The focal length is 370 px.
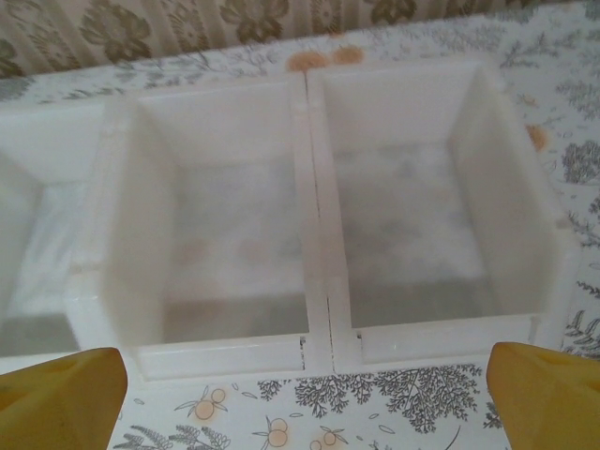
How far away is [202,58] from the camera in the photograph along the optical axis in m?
0.370

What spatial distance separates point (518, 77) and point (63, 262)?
0.410m

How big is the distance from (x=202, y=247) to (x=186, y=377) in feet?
0.318

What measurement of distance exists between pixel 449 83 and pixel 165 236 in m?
0.222

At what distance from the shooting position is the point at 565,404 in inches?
2.67

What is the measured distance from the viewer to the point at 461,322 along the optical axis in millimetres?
190

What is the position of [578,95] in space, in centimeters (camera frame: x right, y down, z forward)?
(23.6, -11.1, 30.9)

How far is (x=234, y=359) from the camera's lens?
194 mm

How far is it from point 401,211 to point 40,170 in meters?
0.289

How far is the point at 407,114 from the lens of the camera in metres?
0.266

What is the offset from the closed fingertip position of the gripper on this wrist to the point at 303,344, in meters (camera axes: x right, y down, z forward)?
(-0.001, 0.027, 0.097)

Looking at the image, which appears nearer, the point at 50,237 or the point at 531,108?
the point at 50,237

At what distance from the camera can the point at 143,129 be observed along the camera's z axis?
241mm

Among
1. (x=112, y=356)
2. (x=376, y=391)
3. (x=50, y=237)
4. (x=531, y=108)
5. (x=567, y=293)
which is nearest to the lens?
(x=112, y=356)

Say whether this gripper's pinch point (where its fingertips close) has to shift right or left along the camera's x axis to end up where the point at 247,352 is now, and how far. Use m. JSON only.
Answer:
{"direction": "left", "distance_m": 0.030}

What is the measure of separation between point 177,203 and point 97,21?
0.221 m

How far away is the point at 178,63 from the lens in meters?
0.370

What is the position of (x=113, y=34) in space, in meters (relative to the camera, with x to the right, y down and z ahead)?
(-0.191, -0.192, 0.366)

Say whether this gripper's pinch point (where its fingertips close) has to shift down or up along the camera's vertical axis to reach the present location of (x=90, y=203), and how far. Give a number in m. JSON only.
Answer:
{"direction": "up", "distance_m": 0.047}

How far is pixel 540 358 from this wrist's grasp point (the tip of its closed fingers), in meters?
0.053

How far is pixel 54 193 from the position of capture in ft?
0.995

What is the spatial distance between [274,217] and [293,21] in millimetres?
229

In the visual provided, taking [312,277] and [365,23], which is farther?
[365,23]

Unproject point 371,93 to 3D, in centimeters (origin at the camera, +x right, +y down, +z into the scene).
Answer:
(4.6, -8.8, 24.4)

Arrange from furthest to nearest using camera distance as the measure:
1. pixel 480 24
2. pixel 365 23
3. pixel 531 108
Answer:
1. pixel 365 23
2. pixel 480 24
3. pixel 531 108

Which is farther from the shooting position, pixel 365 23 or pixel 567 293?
pixel 365 23

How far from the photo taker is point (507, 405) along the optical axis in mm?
86
